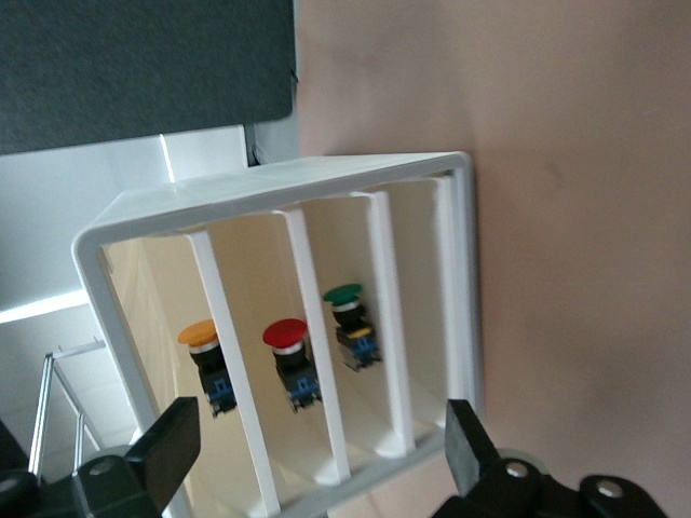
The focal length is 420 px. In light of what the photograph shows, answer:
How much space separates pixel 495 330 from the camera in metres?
0.37

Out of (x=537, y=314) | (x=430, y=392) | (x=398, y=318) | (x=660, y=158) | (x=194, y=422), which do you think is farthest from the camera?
(x=430, y=392)

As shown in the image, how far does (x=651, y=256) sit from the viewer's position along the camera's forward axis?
23.4cm

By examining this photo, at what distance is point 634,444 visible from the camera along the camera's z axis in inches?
10.68

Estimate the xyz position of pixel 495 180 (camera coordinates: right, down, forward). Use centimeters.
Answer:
(11.6, -6.6, 33.0)

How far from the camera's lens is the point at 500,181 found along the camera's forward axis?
324 millimetres

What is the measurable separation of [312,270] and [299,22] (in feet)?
1.55

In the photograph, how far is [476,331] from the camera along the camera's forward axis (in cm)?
39.1

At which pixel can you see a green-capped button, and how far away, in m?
[346, 297], 0.392 m

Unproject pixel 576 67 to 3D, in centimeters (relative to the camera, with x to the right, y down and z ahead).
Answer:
(13.6, -11.7, 24.8)

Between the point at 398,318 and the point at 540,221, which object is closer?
the point at 540,221

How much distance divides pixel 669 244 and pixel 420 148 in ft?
0.78

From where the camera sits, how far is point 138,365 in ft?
0.88

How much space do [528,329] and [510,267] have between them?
52mm

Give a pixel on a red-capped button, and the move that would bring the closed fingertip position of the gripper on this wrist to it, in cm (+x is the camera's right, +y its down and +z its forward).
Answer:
[286, 336], offset (-4.4, 0.1, 20.1)

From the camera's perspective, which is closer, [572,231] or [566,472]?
[572,231]

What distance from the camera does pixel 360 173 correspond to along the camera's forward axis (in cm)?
30.2

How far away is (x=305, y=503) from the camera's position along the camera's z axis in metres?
0.35

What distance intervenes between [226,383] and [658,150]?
0.34 metres

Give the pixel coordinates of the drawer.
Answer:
(151, 323)
